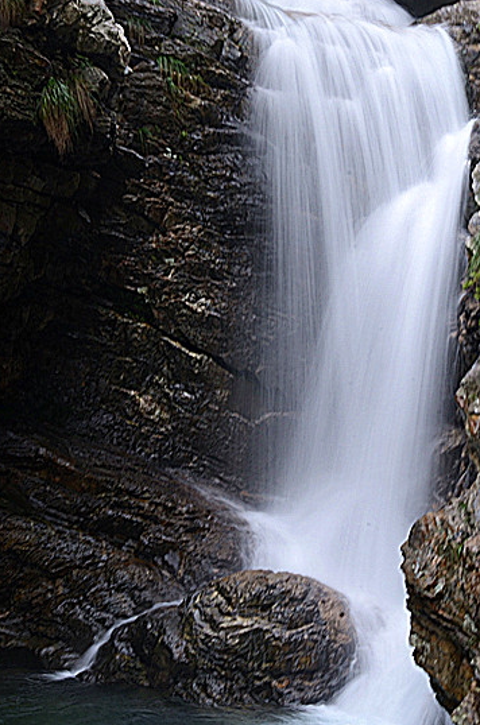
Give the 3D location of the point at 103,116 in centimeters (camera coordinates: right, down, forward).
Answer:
(-137, -247, 723)

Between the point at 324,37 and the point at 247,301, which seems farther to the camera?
the point at 324,37

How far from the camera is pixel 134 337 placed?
27.0ft

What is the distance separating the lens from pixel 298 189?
928 cm

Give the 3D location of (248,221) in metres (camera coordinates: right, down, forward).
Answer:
(0.11, -1.76, 8.93)

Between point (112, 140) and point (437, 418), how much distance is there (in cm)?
462

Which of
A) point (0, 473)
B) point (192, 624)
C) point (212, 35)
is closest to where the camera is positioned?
point (192, 624)

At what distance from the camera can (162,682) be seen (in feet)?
20.7

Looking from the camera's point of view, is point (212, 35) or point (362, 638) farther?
point (212, 35)

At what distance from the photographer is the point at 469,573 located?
4449 mm

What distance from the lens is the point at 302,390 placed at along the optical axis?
8860mm

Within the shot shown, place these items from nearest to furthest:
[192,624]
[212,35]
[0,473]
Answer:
1. [192,624]
2. [0,473]
3. [212,35]

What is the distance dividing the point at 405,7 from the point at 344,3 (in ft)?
3.81

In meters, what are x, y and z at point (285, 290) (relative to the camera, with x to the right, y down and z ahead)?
(0.57, -0.91, 9.03)

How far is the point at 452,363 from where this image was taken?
7.90 metres

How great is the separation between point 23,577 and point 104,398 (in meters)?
2.01

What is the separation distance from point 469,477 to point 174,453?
3.50m

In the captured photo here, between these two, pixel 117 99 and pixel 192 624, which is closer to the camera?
pixel 192 624

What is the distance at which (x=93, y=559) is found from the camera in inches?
289

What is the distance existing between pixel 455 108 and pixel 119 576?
7649mm

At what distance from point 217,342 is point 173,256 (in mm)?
1130

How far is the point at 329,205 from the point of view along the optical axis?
938 cm

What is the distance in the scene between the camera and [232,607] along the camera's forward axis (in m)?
6.25
